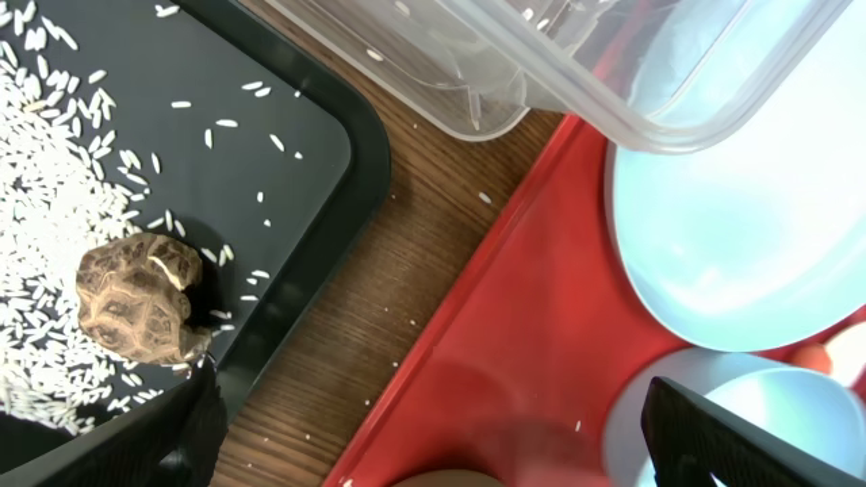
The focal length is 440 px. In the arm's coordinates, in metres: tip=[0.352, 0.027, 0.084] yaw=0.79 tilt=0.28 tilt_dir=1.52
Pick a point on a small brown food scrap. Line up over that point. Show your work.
Small brown food scrap: pixel (135, 298)
Where the gripper would land: (383, 264)
Offset right in the picture ~ -0.083 m
Offset up in the picture ~ 0.004 m
Picture right, in the arm's axes = (cos(yaw), sin(yaw)) = (cos(0.79), sin(0.79)) = (0.704, 0.710)
Picture up, in the arm's axes = (-sin(yaw), cos(yaw)) = (-0.710, 0.704)
Move = offset right * picture right + offset up * picture up = -0.083 * (0.704, 0.710) + 0.004 * (-0.710, 0.704) = (-0.061, -0.056) m
New position = tip + move = (0.352, 0.027) + (-0.061, -0.056) = (0.291, -0.029) m
Distance to move = sqrt((-0.061)**2 + (-0.056)**2) = 0.083 m
Lined up already (within 0.02 m)? 0.083 >= 0.02, so no
